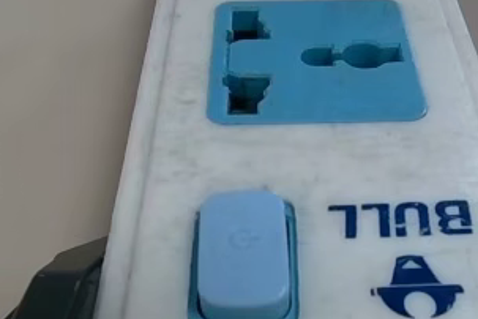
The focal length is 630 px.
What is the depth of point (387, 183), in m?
0.08
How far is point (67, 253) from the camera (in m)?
0.09
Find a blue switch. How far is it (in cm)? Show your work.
Location: (243, 259)
Endpoints: (196, 258), (289, 258)
Span in the image = 289 - 196 = 93 px
Actual span: about 1.1 cm
Depth = focal length * actual span / span in the image = 630 * 1.1 / 93 = 7.5 cm
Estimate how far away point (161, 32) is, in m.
0.11
